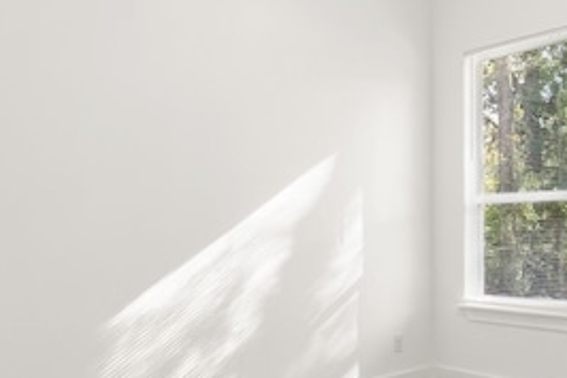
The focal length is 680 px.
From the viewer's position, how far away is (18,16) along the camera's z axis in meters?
2.99

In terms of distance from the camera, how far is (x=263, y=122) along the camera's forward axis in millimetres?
3668

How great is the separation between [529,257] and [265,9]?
6.75 ft

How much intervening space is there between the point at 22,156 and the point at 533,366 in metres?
2.82

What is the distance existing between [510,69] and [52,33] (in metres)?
2.56

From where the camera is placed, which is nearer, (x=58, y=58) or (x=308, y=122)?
(x=58, y=58)

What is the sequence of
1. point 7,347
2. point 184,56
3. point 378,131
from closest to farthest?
point 7,347 < point 184,56 < point 378,131

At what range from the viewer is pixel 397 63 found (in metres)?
4.33

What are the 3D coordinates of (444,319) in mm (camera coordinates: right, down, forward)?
(1064, 858, 4313)

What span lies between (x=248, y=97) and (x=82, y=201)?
101cm

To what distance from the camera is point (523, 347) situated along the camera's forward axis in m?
3.77

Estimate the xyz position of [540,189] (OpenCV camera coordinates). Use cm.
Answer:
(153, 0, 386)

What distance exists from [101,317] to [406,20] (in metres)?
2.63

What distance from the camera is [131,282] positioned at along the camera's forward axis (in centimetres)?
317

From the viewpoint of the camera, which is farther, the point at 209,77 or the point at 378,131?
the point at 378,131

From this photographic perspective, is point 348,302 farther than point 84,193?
Yes

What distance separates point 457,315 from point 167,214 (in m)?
2.00

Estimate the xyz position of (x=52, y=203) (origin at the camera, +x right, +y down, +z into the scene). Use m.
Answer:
(-0.92, 0.07, 3.01)

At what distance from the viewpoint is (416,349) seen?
4294 mm

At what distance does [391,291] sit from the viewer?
4.19 m

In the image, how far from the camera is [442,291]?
4.33 meters

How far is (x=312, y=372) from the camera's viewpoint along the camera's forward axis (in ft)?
12.3

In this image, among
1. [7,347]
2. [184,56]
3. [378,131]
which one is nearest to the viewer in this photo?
[7,347]
